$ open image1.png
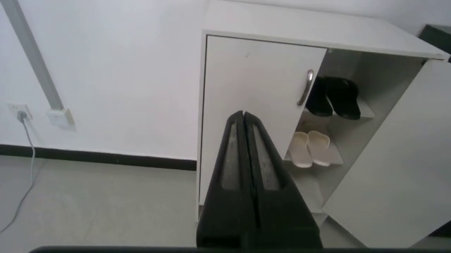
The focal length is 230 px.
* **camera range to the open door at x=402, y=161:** 0.575 m
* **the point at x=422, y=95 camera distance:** 0.496 m
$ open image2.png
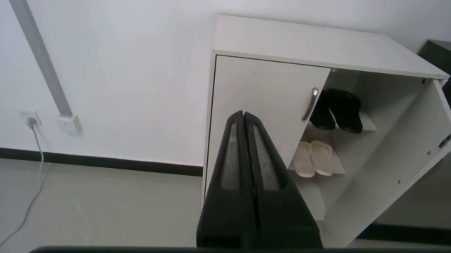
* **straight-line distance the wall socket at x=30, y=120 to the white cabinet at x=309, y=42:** 1.049 m
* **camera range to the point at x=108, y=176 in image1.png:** 1.003 m
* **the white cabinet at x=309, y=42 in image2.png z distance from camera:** 0.529 m
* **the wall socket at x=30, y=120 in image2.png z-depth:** 0.909 m
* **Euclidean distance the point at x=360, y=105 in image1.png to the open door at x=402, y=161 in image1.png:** 0.183 m
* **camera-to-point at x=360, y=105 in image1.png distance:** 0.661 m
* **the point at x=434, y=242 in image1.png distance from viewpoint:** 1.024 m
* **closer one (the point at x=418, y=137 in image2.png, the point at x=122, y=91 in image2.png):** the point at x=418, y=137 in image2.png
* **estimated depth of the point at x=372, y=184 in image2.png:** 0.663 m
